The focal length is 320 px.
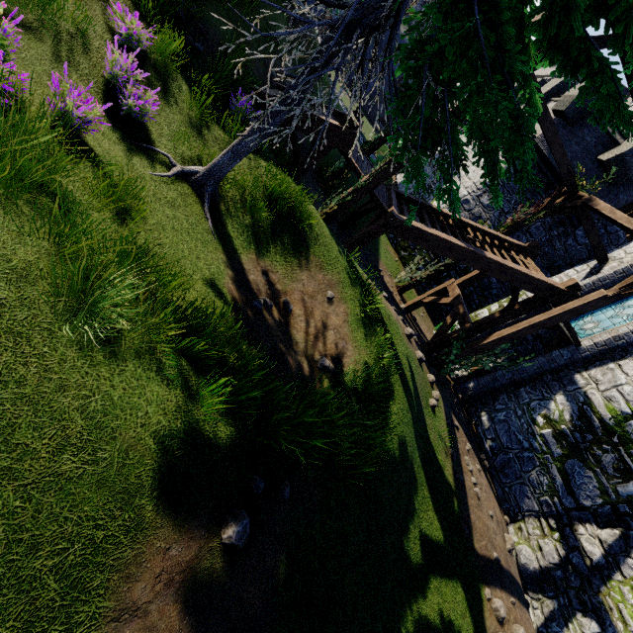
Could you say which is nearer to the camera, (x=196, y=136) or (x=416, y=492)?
(x=196, y=136)

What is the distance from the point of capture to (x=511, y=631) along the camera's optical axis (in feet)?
22.0

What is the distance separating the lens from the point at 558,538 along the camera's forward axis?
987cm

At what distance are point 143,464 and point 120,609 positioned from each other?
1054 mm

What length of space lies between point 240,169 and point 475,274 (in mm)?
10410

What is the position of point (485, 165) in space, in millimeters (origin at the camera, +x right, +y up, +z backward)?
(2204, 1971, -4137)

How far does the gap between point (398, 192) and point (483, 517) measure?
10.4 m

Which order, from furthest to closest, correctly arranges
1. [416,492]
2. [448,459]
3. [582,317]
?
[582,317]
[448,459]
[416,492]

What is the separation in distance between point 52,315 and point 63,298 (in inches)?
6.4

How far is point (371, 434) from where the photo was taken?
17.1 ft

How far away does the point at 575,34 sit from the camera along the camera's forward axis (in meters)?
3.29

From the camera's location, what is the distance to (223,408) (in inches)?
143

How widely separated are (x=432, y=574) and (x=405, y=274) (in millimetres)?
11926

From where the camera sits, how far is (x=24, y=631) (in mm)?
2105

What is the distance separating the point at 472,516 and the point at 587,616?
463 centimetres

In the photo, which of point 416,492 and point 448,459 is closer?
point 416,492

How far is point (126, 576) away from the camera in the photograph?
2.58 m

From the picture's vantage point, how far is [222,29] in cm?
770

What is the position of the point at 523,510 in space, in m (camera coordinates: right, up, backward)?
(6.97, -6.54, -10.65)

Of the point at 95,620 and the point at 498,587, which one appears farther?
the point at 498,587

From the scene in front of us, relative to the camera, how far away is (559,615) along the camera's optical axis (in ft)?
28.7

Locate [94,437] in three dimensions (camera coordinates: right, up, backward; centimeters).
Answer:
(-183, -100, -261)

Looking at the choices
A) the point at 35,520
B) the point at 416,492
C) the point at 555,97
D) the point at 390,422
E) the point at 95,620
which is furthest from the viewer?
the point at 555,97
